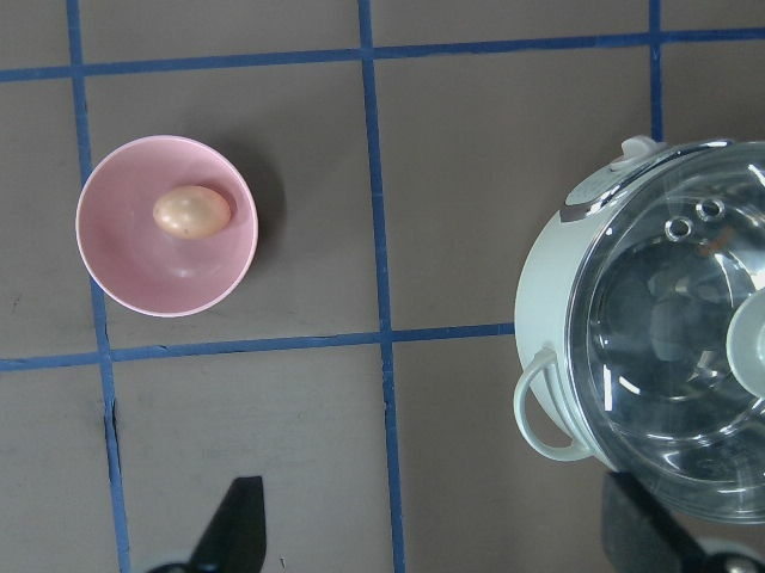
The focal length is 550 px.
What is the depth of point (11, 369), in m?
0.47
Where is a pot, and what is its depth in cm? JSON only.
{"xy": [641, 299], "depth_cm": 42.8}
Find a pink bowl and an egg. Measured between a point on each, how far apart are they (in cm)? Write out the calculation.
Pink bowl: at (155, 273), depth ~ 45.2 cm
Egg: at (189, 211), depth ~ 42.6 cm
Offset in the image plane ~ 6.0 cm
Depth offset = 45.2 - 42.6 = 2.6 cm
Distance = sqrt(offset in the image plane**2 + depth offset**2) = sqrt(6.0**2 + 2.6**2) = 6.5 cm
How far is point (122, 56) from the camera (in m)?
0.46
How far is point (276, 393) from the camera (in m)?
0.48
